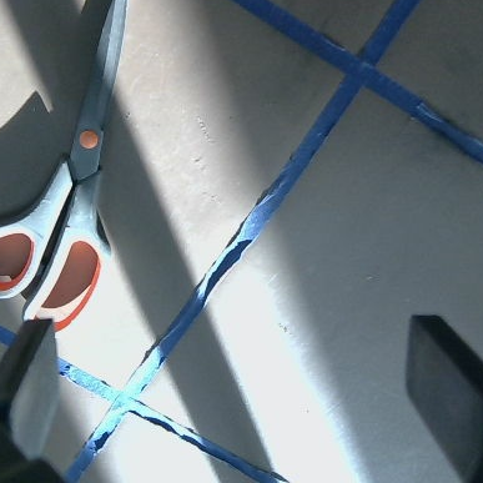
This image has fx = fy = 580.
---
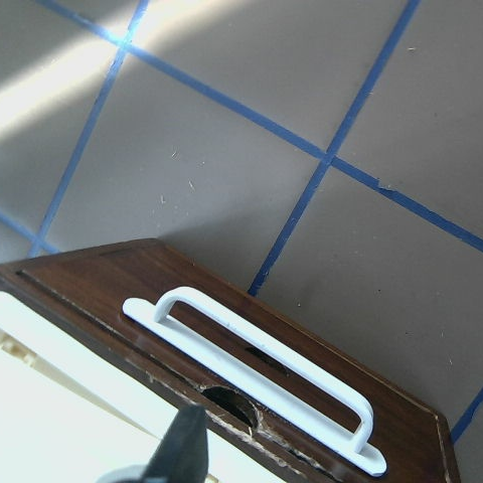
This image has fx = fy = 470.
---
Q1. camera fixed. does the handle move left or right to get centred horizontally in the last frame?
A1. Left

